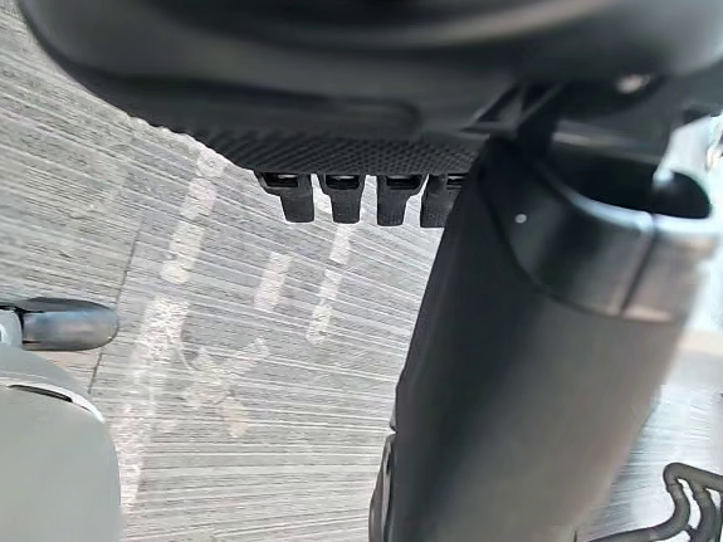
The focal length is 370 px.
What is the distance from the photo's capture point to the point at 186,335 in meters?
0.608

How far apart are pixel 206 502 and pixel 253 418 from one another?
150 mm

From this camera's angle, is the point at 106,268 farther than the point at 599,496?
Yes

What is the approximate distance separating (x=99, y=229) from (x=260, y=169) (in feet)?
1.843

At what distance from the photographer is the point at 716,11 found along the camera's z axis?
0.124ft

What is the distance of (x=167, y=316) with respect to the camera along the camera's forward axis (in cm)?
59.1

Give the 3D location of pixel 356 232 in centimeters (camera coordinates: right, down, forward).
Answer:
(-0.9, -8.2, 79.2)

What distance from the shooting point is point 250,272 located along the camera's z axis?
26.23 inches

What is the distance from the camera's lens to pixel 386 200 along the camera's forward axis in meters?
0.132

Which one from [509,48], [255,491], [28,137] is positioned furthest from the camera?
[255,491]

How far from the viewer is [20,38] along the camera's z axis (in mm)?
477

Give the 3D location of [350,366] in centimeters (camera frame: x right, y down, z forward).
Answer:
(-2.3, 20.5, 79.3)

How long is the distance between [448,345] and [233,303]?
0.645 metres

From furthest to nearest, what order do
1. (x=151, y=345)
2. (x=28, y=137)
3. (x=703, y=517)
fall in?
(x=703, y=517), (x=151, y=345), (x=28, y=137)

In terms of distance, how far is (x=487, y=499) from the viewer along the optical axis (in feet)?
0.171

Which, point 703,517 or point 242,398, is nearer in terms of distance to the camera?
point 242,398

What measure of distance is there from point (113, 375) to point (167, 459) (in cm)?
16.4

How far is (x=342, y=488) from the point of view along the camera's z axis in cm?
78.2

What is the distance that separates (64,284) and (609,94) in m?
0.637

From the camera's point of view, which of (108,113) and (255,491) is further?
(255,491)

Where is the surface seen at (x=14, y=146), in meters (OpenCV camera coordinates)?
(-0.439, -0.157, 0.477)

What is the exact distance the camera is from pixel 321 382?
754mm

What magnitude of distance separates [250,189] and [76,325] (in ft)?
1.074
